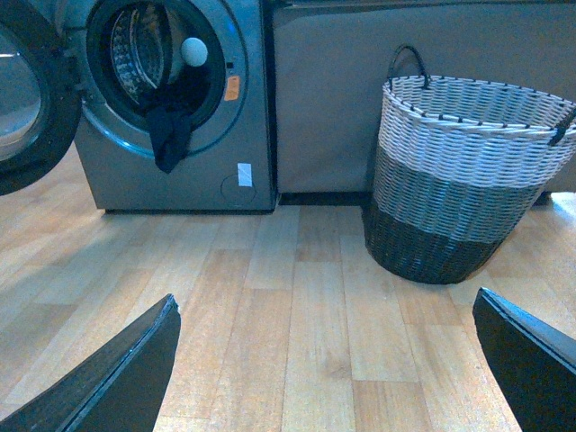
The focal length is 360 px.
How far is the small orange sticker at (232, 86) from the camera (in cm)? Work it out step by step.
Physical span ≈ 6.4 cm
Edges: (231, 99), (233, 75)
Span in pixels = sqrt((233 - 231)^2 + (99 - 75)^2) = 24 px
Distance from the camera = focal length * physical span / span in pixels = 360 * 6.4 / 24 = 96.0 cm
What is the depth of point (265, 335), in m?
0.79
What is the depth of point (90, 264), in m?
1.01
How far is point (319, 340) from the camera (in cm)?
77.1
